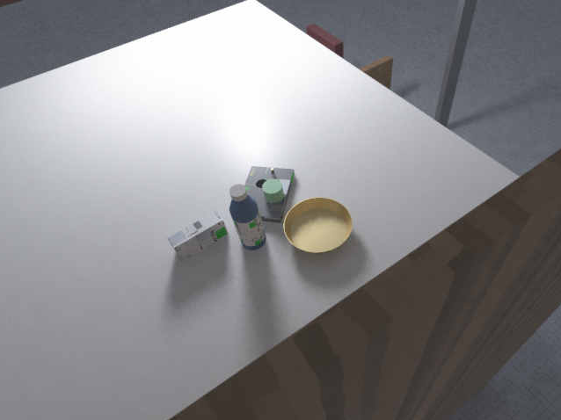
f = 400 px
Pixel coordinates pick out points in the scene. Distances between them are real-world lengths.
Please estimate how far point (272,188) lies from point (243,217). roughly 14.2 centimetres
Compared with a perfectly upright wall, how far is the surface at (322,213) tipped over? roughly 90 degrees
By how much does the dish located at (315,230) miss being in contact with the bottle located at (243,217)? roughly 4.0 centimetres
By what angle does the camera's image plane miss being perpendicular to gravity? roughly 40 degrees
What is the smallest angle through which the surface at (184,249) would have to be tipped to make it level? roughly 90 degrees
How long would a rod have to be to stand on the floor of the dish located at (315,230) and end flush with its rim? roughly 2.2 centimetres
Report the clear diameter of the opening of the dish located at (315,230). roughly 13.7 centimetres
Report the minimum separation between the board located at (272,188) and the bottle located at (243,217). roughly 2.3 centimetres
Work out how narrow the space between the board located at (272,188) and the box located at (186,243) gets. roughly 3.2 centimetres
